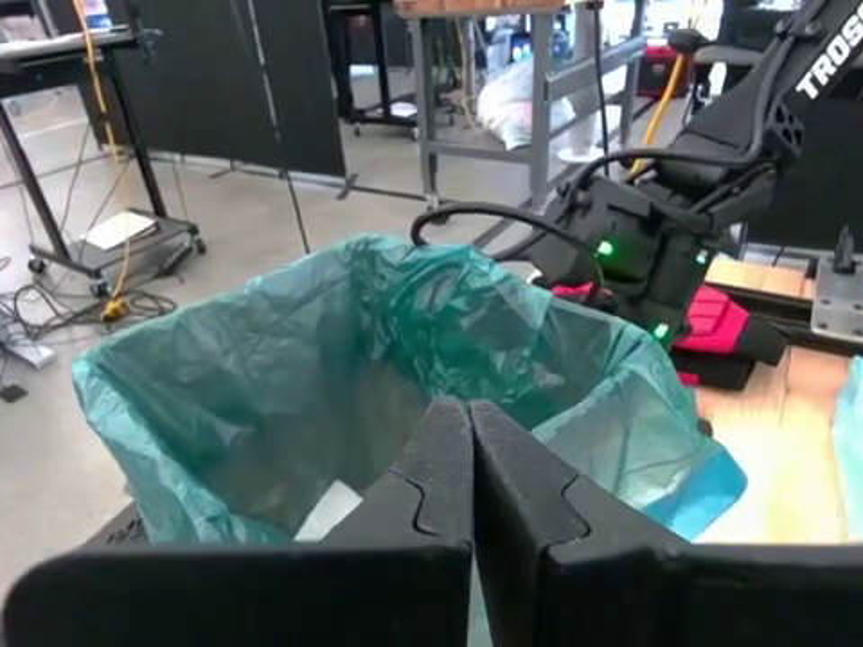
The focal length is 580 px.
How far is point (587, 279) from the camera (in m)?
0.415
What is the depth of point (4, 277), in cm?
261.5
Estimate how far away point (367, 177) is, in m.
3.542
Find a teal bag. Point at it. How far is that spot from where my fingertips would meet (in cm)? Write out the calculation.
Where the fingertips would meet: pixel (476, 431), depth ≈ 11.0 cm
Teal bag: pixel (256, 396), depth ≈ 32.6 cm
Ahead = object depth − fingertip depth = 32.6 − 11.0 = 21.6 cm
Right of the fingertips ≈ -10.3 cm
Down from the fingertips ≈ 1.8 cm
Total distance = √(ahead² + right² + down²) = √(21.6² + (-10.3)² + 1.8²) = 24.0 cm
